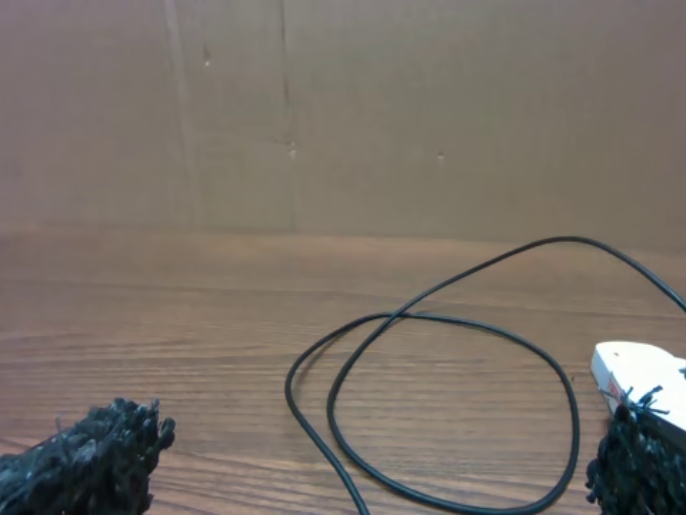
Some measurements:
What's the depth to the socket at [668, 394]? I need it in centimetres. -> 26.9 centimetres
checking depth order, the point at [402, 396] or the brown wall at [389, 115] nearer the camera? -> the point at [402, 396]
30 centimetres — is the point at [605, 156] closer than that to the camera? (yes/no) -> no
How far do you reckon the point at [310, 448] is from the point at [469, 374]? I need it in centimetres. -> 14.5 centimetres
